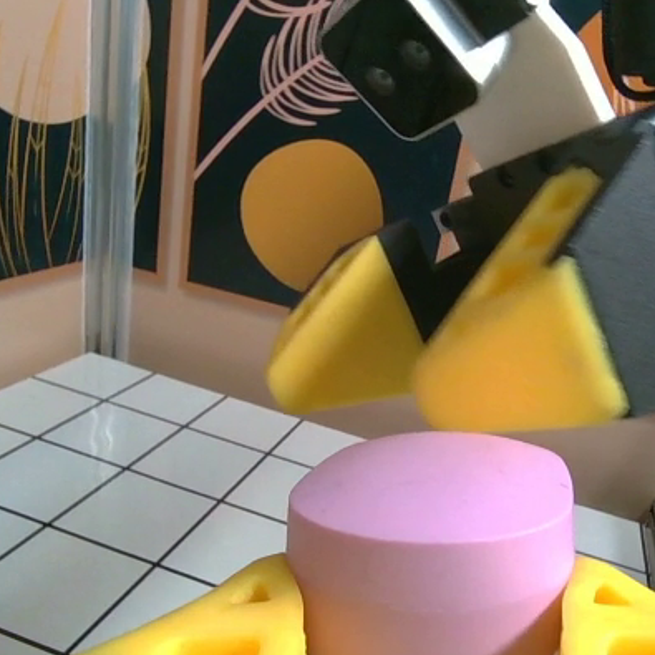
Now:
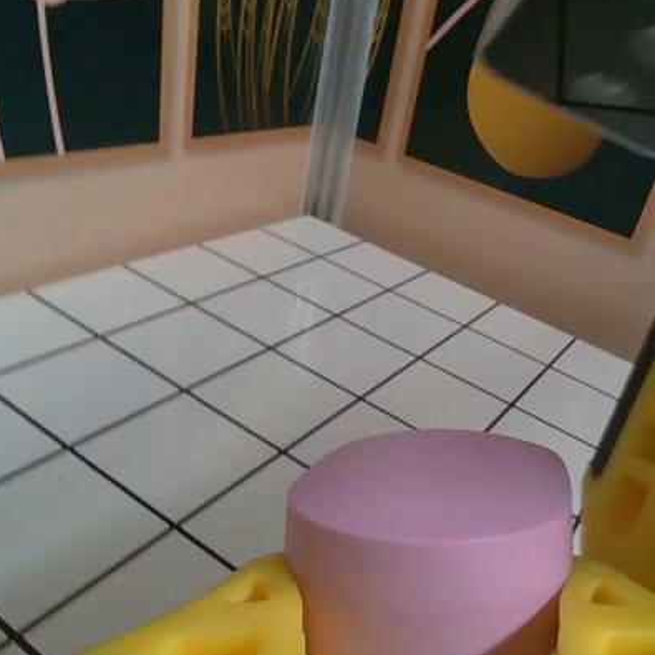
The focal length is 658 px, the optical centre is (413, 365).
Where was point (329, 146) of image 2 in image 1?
[104, 280]
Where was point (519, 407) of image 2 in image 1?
hidden
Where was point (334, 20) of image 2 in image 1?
[91, 156]
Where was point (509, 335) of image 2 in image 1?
[316, 454]
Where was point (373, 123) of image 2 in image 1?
[150, 253]
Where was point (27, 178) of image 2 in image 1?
out of view
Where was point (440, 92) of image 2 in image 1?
[214, 218]
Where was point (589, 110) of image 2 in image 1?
moved
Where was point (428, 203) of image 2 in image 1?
[218, 326]
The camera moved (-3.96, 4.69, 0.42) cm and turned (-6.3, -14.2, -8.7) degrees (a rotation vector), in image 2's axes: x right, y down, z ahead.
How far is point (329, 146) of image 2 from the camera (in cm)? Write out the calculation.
Same point in image 1: (104, 280)
Lens distortion: small
Without the rotation = (104, 280) rotated by (6.3, 14.2, 8.7) degrees = (301, 183)
Disparity in y = 183 - 146 = 37 px
Pixels from centre = 183 - 365 = -182 px
Depth = (focal length * move down - pixels from centre * move ahead) / disparity = (658 * 4.69 - (-182) * 0.42) / 37 = (3086.02 - (-76.44)) / 37 = 3162.46 / 37 = 85.5 cm
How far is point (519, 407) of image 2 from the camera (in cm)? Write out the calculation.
Same point in image 1: hidden, so can't triangulate
Depth by eye: about 59.9 cm
